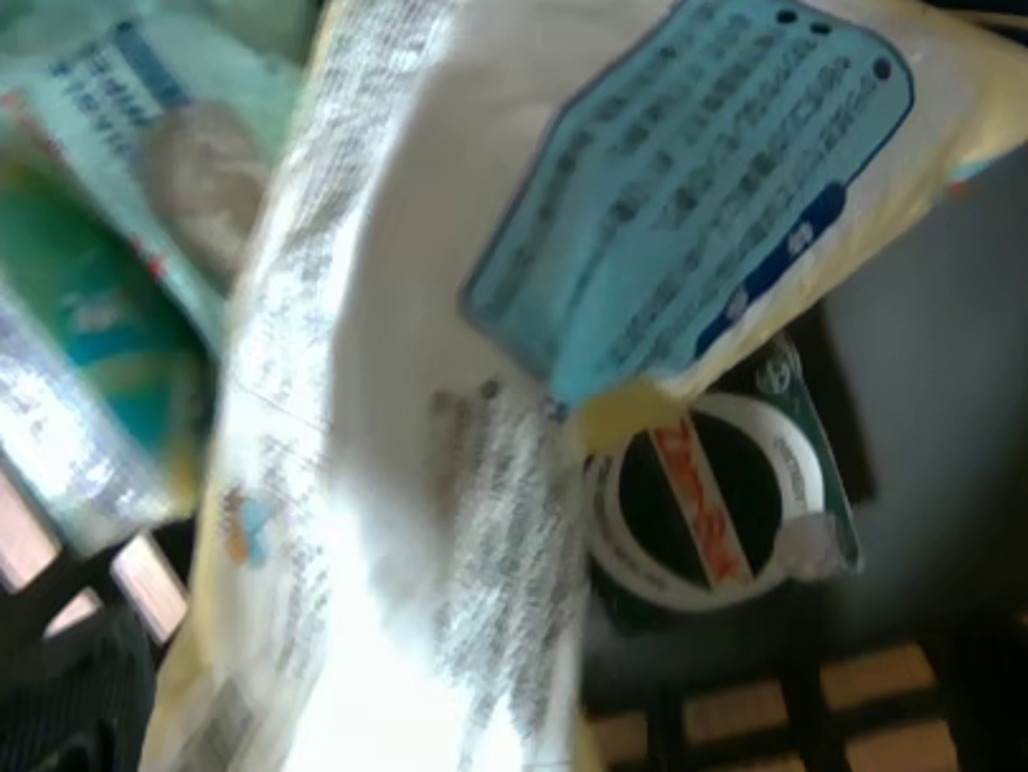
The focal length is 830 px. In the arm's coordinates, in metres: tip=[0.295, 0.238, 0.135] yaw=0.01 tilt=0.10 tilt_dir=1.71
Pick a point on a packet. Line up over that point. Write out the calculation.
Packet: pixel (13, 295)
Where the gripper would land: (543, 342)
Gap right in the picture ~ -0.095 m
Gap up in the picture ~ 0.024 m
Picture right, in the arm's axes = (cos(yaw), sin(yaw)) = (cos(0.01), sin(0.01)) = (1.000, 0.010)
Picture up, in the arm's axes = (-sin(yaw), cos(yaw)) = (-0.010, 1.000)
Move = gap right * picture right + gap up * picture up = -0.095 * (1.000, 0.010) + 0.024 * (-0.010, 1.000) = (-0.095, 0.023) m
Target = tip + move = (0.295, 0.238) + (-0.095, 0.023) = (0.200, 0.261) m
Length of the move = sqrt((-0.095)**2 + 0.023**2) = 0.098 m
Lined up before the move (within 0.02 m)? 0.098 >= 0.02, so no
